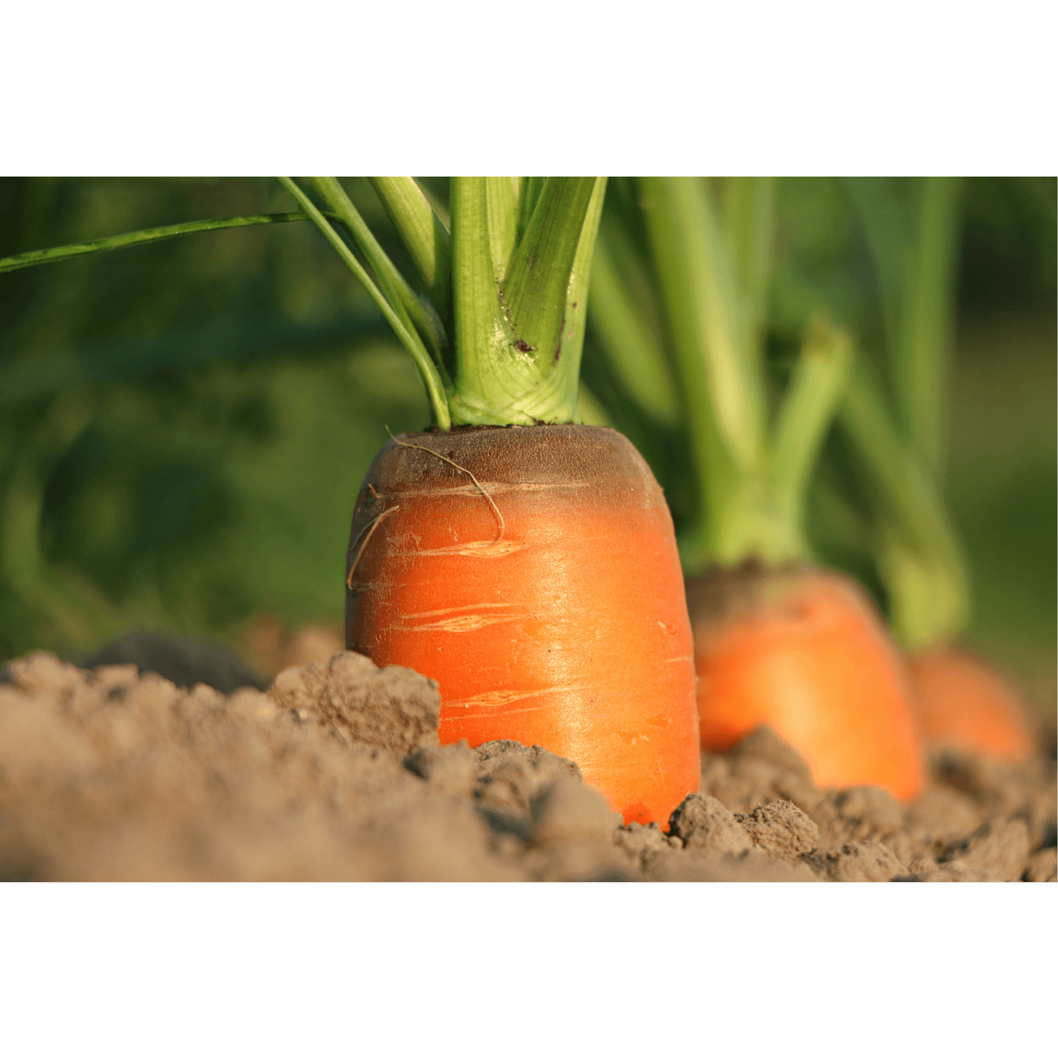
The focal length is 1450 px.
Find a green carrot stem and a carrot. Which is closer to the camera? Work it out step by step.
Green carrot stem: at (928, 320), depth: about 30.2 cm
Carrot: at (753, 490), depth: about 23.7 cm
Comparison: 23.7 < 30.2
Answer: carrot
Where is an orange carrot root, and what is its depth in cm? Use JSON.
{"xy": [536, 601], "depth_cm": 17.0}
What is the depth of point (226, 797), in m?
0.135
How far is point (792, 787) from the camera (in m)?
0.193
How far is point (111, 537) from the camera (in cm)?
39.0
